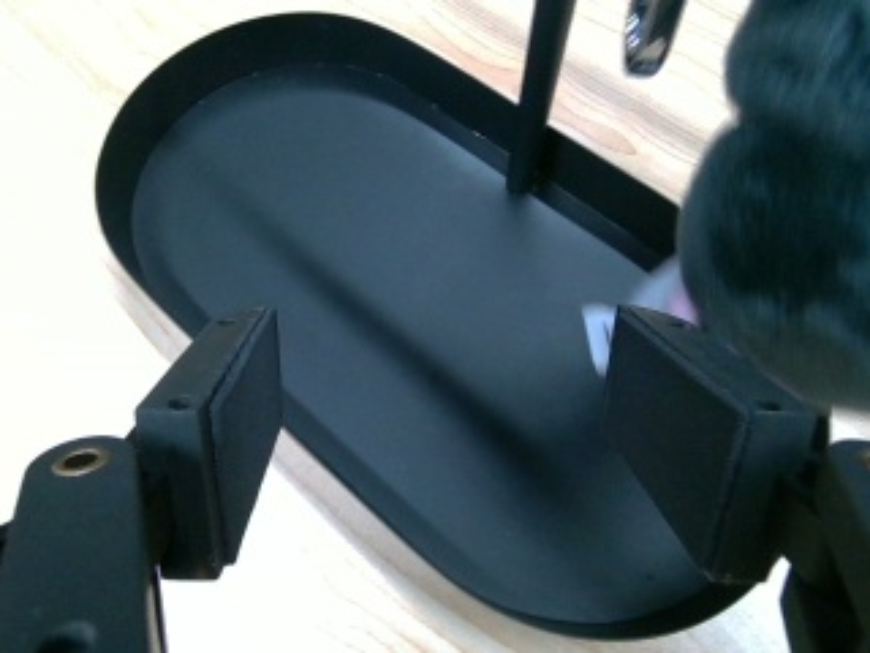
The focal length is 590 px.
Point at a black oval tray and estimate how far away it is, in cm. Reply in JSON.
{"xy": [303, 197], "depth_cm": 26.1}
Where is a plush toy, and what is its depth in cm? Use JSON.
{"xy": [822, 259], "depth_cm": 10.6}
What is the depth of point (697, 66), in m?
0.28
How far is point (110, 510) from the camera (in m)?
0.06
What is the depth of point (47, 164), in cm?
28.1
